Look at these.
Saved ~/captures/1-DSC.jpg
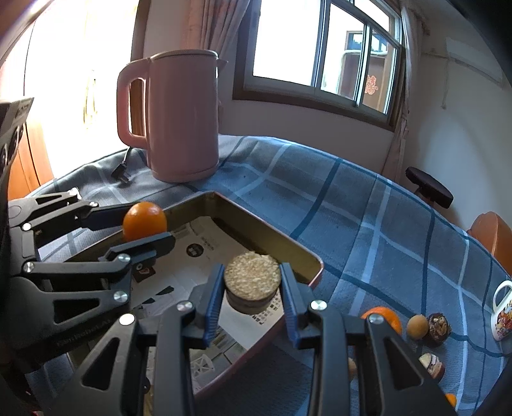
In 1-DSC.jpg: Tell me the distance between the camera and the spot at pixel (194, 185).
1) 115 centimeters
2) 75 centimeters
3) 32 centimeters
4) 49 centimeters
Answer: 3
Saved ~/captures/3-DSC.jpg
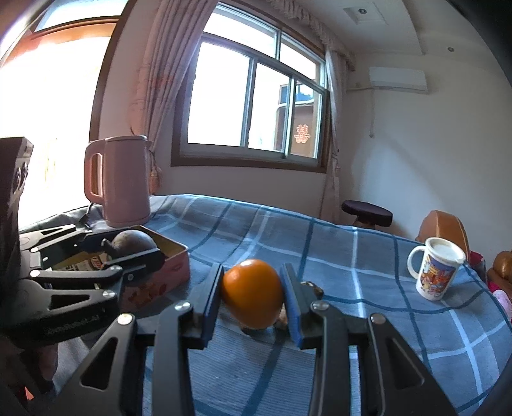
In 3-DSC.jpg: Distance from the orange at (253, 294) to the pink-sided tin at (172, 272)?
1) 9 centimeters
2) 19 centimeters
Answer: 2
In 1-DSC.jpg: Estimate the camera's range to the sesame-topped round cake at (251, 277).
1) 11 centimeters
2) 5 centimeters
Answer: 1
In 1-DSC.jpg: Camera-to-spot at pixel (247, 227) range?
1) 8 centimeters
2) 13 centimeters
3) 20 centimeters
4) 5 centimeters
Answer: 3
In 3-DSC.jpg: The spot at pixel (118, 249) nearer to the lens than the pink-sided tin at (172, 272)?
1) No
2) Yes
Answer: 2
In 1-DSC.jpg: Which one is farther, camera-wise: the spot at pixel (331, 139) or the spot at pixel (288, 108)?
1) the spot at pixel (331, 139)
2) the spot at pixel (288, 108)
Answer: 1
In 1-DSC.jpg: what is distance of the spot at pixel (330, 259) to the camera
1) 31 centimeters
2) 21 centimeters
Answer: 2
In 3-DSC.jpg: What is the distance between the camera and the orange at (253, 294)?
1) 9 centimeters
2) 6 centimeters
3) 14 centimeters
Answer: 1
